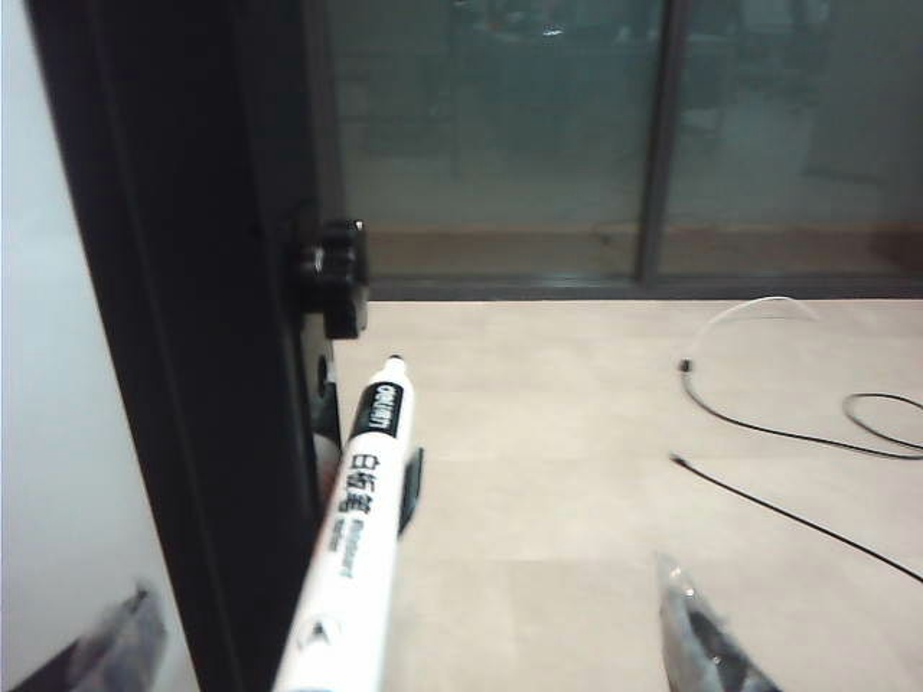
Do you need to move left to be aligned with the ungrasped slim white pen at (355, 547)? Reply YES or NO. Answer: YES.
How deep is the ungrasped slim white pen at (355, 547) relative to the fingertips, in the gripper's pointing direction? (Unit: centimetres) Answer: 1.9 cm or so.
